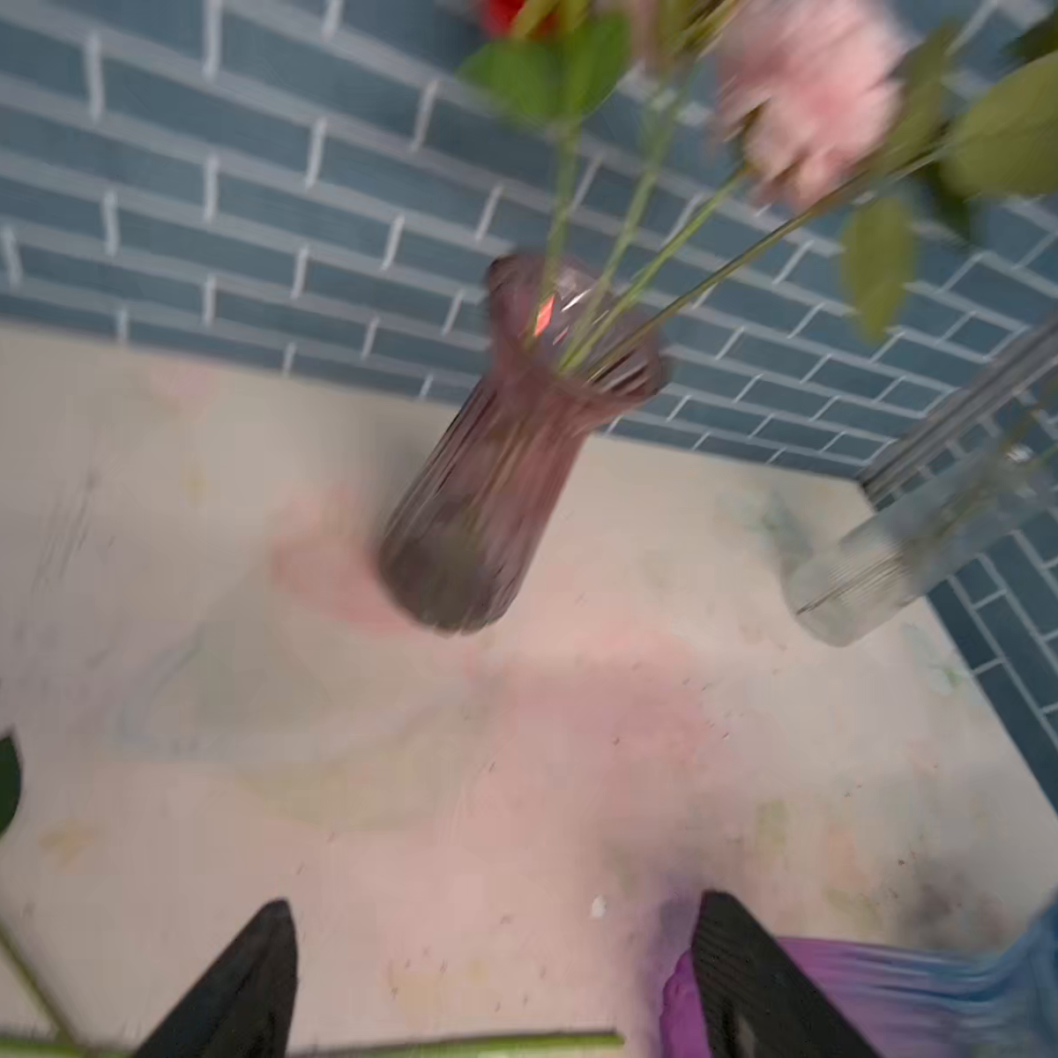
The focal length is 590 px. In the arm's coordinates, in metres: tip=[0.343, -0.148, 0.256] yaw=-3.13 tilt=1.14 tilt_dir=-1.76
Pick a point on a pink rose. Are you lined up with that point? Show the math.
Pink rose: pixel (808, 56)
Going straight down, the gripper lands at: (285, 986)
Offset right in the picture ≈ 0.098 m
Offset up in the picture ≈ 0.267 m
Picture right, in the arm's axes = (cos(yaw), sin(yaw)) = (cos(-3.13), sin(-3.13)) = (-1.000, -0.012)
Picture up, in the arm's axes = (-sin(yaw), cos(yaw)) = (0.012, -1.000)
Move = offset right × picture right + offset up × picture up = 0.098 × (-1.000, -0.012) + 0.267 × (0.012, -1.000) = (-0.095, -0.268) m
Target = tip + move = (0.343, -0.148) + (-0.095, -0.268) = (0.248, -0.416) m
Distance to move = √((-0.095)² + (-0.268)²) = 0.284 m
Lined up (within 0.02 m)? 0.284 ≥ 0.02, so no
